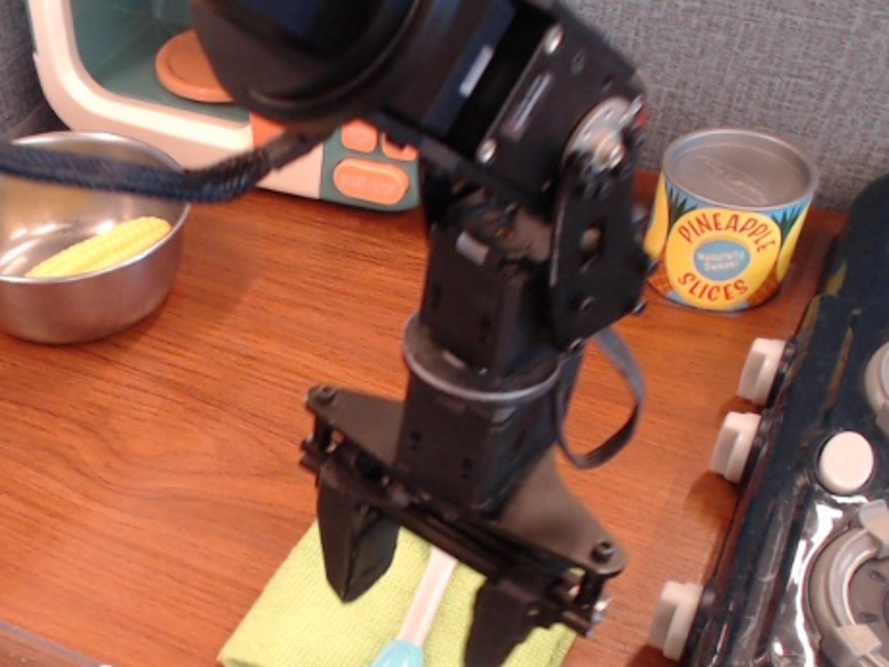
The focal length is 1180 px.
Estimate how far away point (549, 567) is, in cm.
31.6
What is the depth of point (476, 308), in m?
0.27
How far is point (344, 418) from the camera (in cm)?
33.8
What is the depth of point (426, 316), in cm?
29.0
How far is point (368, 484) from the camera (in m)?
0.34
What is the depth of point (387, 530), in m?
0.37
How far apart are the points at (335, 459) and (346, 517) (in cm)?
1.7
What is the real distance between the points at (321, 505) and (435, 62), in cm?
16.9
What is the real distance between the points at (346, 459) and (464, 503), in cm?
4.5
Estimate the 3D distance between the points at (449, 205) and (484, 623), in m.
0.12
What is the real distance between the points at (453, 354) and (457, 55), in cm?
9.4
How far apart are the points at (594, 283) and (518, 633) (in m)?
0.10
